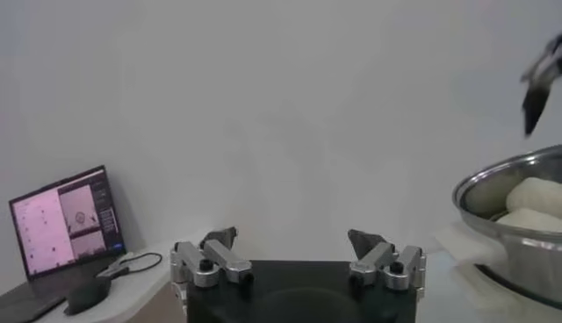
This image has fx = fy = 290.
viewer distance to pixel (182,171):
77.5 cm
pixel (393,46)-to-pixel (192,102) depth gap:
11.5 cm
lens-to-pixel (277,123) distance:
70.8 cm
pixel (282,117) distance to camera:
70.4 cm
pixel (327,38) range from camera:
66.1 cm
